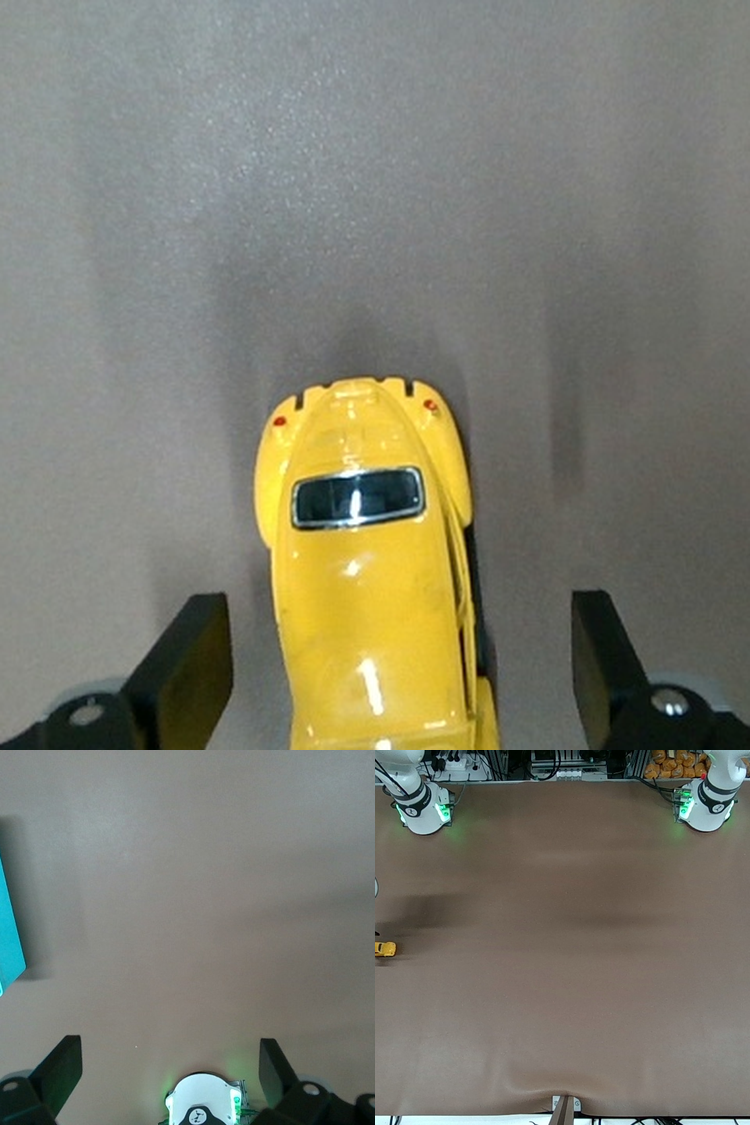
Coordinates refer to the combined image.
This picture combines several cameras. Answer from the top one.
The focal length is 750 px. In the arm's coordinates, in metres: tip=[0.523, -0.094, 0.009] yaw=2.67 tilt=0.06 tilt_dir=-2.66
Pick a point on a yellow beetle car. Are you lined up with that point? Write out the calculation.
Yellow beetle car: pixel (379, 611)
Spot straight below the gripper: (401, 615)
Offset right in the picture ~ -0.004 m
Offset up in the picture ~ 0.006 m
Picture right, in the arm's axes = (cos(yaw), sin(yaw)) = (cos(2.67), sin(2.67)) = (-0.891, 0.454)
Picture up, in the arm's axes = (-sin(yaw), cos(yaw)) = (-0.454, -0.891)
Move = offset right * picture right + offset up * picture up = -0.004 * (-0.891, 0.454) + 0.006 * (-0.454, -0.891) = (0.001, -0.007) m
Target = tip + move = (0.523, -0.094) + (0.001, -0.007) = (0.524, -0.101) m
Length of the move = sqrt(0.001**2 + (-0.007)**2) = 0.007 m
Lined up (within 0.02 m)? 0.007 < 0.02, so yes
